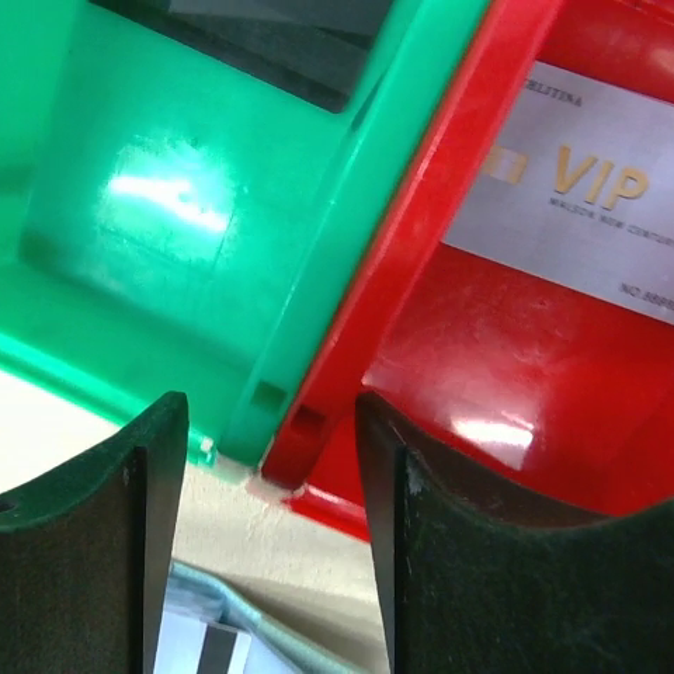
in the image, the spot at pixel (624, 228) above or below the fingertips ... above
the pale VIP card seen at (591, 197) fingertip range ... 11.3 cm
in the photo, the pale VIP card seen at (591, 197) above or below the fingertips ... above
